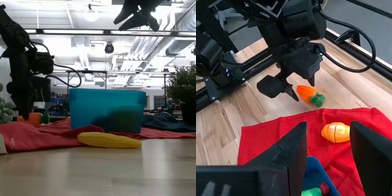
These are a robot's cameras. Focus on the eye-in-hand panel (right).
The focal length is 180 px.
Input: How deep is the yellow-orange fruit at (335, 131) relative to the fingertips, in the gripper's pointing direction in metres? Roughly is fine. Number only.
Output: 0.23
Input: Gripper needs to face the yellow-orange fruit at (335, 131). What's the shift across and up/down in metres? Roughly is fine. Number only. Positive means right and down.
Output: [+0.03, +0.14]
